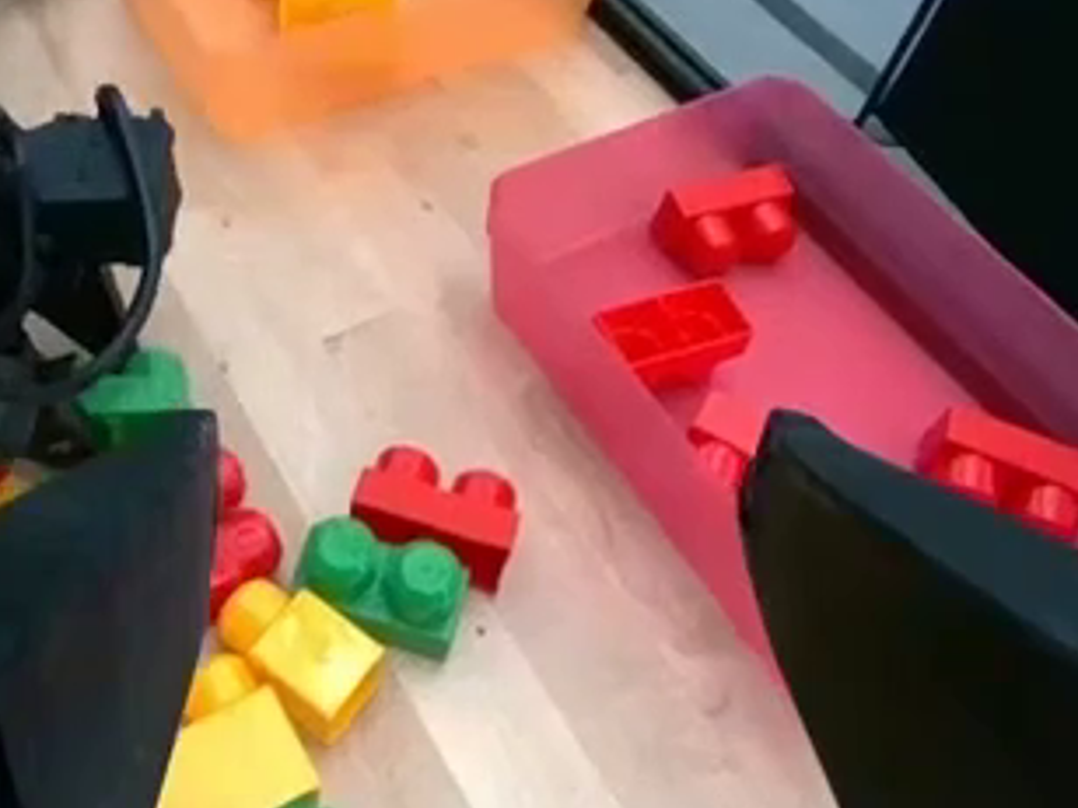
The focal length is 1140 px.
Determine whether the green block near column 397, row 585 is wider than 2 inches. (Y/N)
N
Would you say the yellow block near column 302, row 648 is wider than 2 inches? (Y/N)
N
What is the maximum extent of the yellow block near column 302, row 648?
2.4 inches
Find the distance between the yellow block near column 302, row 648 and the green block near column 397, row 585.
1.6 inches
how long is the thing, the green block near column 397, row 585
2.3 inches
